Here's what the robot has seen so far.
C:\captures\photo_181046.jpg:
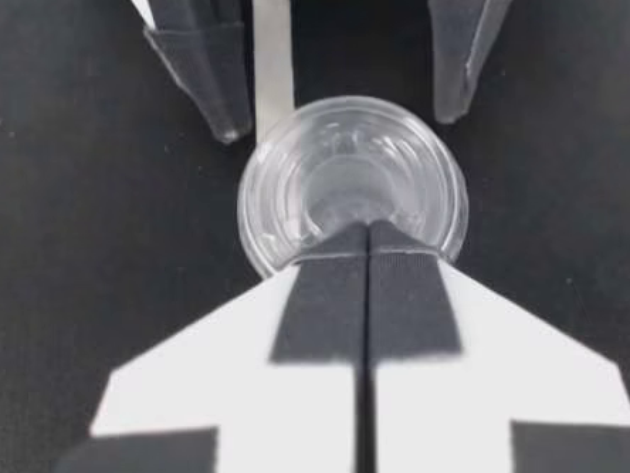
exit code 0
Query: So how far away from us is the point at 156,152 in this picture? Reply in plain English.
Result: The range from the camera to the point at 156,152 is 21.3 centimetres.
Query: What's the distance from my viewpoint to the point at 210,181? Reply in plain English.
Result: From the lens, the point at 210,181 is about 21.0 centimetres away.
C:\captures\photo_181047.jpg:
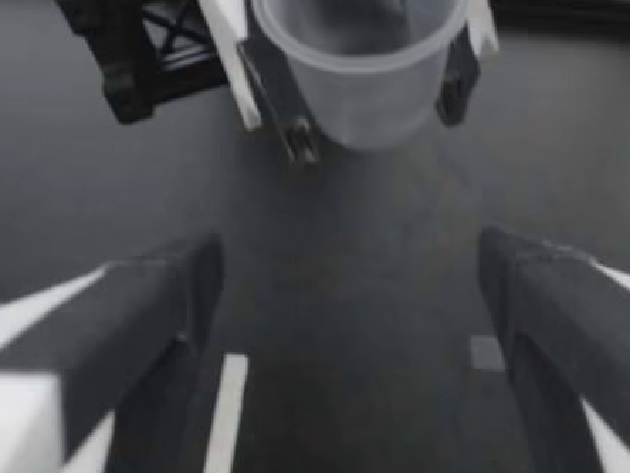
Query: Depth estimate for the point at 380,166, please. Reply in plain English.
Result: The point at 380,166 lies at roughly 46.3 centimetres from the camera.
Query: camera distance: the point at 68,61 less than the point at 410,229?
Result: No.
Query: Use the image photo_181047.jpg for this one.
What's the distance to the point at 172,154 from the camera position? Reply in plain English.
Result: Measured from the camera, the point at 172,154 is 46.3 centimetres away.
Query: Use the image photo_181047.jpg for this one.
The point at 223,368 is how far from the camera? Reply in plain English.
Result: The distance between the lens and the point at 223,368 is 35.7 centimetres.
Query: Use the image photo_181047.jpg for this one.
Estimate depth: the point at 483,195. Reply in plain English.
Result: The image puts the point at 483,195 at a depth of 44.8 centimetres.
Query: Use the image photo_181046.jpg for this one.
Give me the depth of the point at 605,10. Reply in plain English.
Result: As far as I can tell, the point at 605,10 is 21.0 centimetres from the camera.
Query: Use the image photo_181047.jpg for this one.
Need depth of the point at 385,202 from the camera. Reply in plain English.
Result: As far as I can tell, the point at 385,202 is 44.0 centimetres from the camera.
